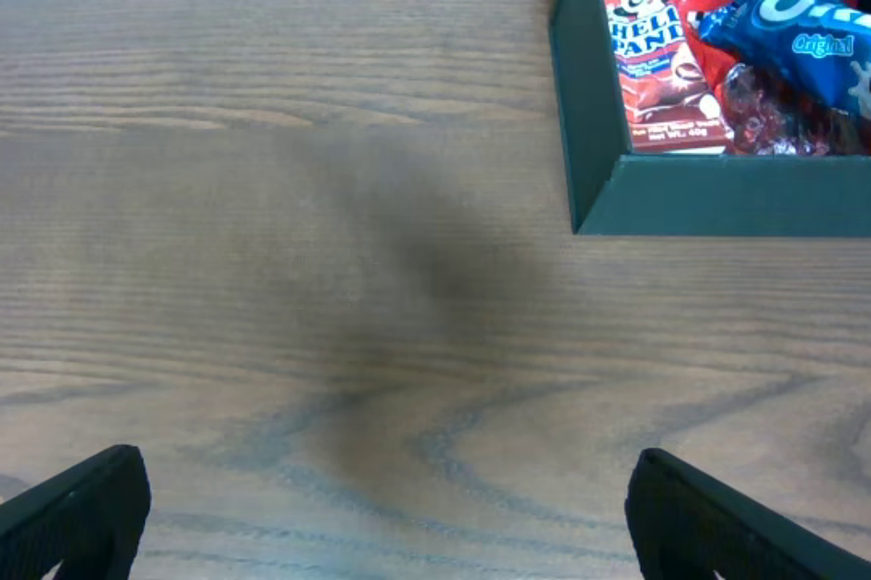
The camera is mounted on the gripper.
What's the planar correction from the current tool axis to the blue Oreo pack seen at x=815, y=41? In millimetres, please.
right 229 mm; up 70 mm
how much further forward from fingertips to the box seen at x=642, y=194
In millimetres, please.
199 mm
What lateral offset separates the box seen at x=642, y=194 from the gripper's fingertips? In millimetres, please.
right 137 mm
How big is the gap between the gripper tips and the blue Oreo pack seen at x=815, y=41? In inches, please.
13.2 in
